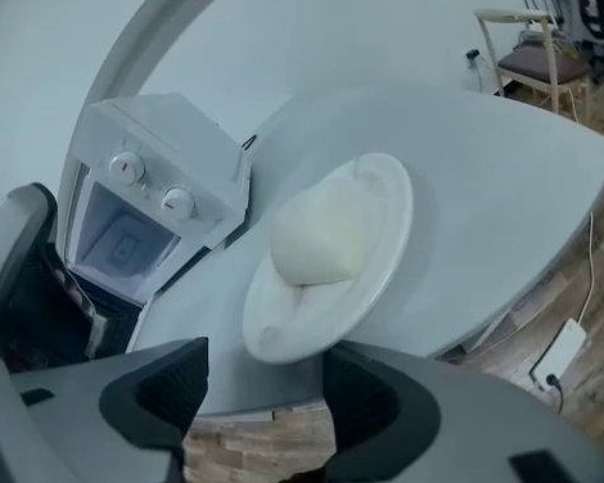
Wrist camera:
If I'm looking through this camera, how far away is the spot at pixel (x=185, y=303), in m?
roughly 0.263 meters
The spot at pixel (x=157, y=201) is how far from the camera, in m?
roughly 0.195 meters
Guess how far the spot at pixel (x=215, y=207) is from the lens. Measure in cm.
roughly 22.0 centimeters
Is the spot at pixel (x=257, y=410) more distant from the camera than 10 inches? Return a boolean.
false
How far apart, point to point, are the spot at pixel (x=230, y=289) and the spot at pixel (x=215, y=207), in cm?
roughly 10.3 centimeters
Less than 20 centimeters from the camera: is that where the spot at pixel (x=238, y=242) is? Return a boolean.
false
